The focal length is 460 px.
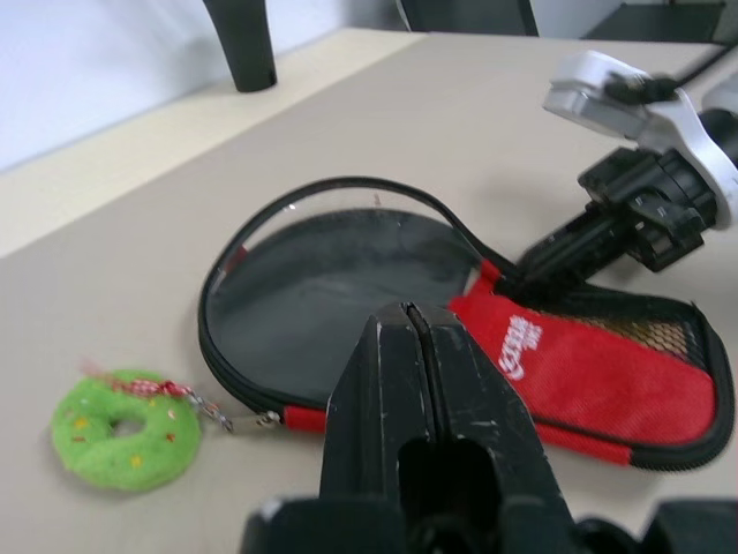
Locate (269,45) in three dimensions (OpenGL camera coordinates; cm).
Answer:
(-13.5, 31.6, -61.0)

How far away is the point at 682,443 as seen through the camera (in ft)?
0.59

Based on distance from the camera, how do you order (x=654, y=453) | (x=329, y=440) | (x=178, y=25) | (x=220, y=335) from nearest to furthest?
(x=329, y=440) → (x=654, y=453) → (x=220, y=335) → (x=178, y=25)

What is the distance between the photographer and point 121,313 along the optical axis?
1.017 ft

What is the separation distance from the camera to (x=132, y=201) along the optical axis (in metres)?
0.44

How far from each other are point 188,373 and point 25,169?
449mm

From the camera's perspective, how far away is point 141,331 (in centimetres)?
29.6

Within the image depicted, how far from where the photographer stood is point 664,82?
20.4 cm

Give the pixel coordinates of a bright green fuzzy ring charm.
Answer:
(121,428)

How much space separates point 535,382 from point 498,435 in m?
0.15

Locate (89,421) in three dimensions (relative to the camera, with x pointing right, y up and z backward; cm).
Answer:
(-13.5, -6.9, -21.8)

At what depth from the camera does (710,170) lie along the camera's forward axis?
0.21 m

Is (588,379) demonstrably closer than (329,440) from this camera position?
No

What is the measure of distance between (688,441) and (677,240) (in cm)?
9.7

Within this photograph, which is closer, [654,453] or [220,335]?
[654,453]

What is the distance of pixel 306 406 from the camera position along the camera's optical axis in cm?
21.0

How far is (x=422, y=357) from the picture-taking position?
0.07m

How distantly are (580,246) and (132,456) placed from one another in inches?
9.74
